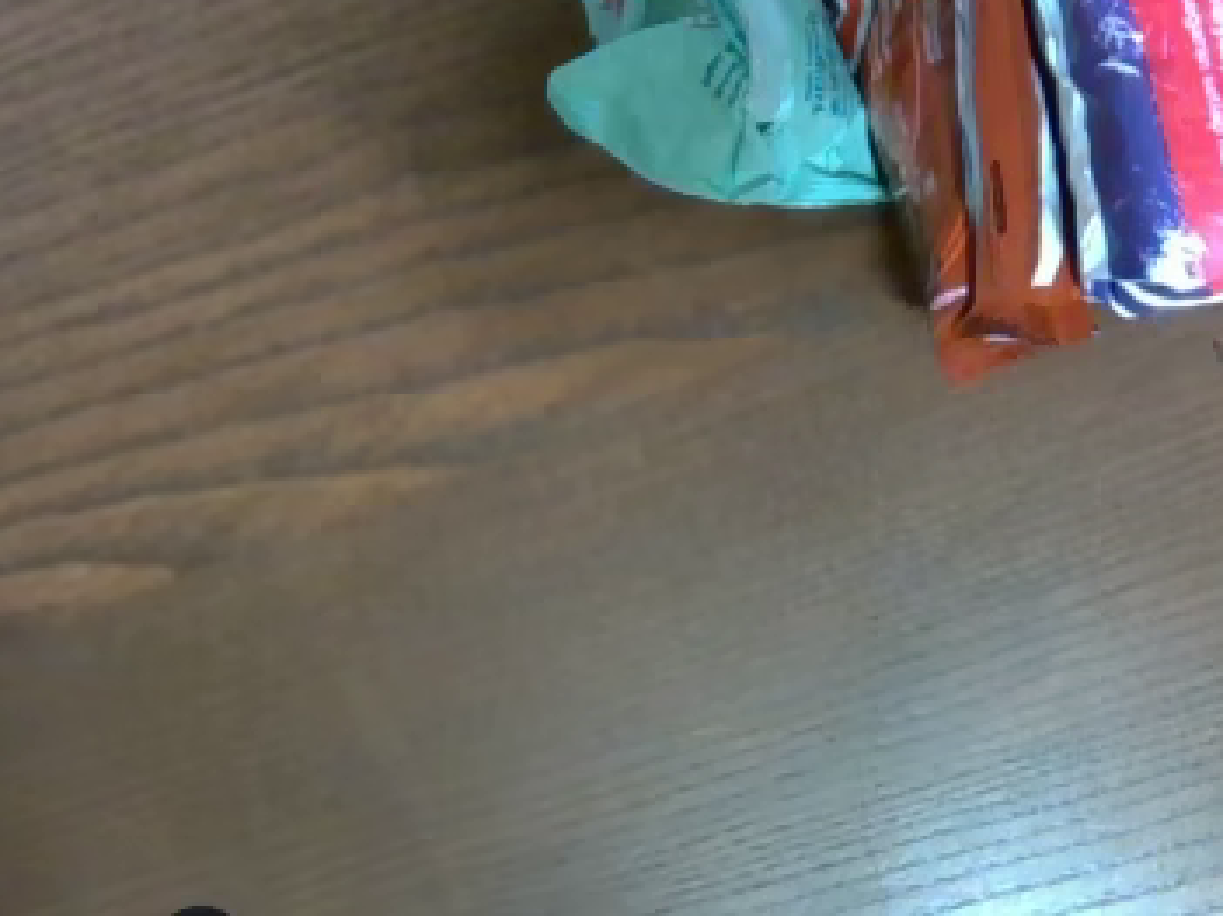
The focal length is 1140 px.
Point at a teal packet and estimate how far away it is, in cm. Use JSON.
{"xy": [709, 92], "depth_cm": 22.4}
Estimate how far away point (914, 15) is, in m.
0.236
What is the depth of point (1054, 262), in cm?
23.8
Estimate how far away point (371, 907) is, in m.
0.280
